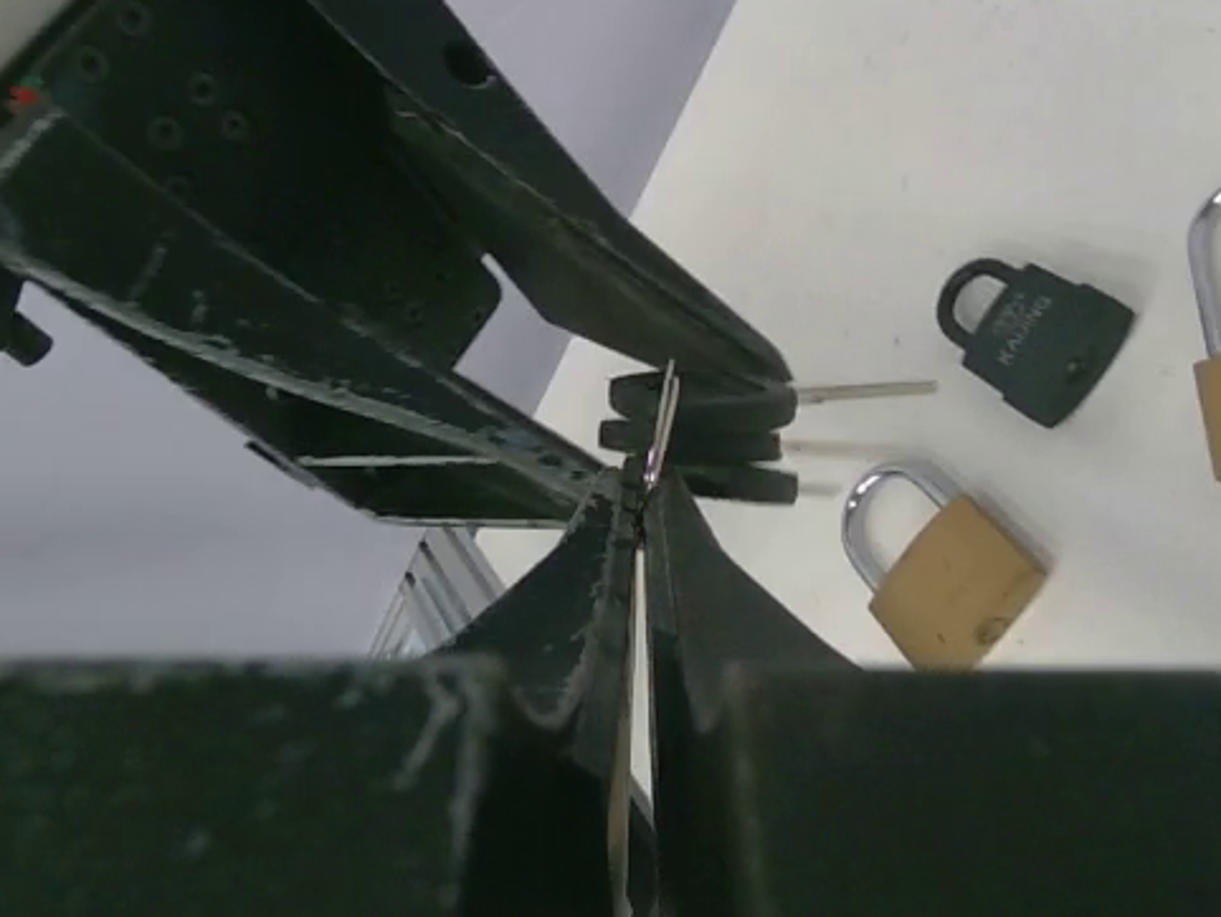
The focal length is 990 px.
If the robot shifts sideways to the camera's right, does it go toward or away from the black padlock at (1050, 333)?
Toward
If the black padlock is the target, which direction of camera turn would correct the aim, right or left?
Right
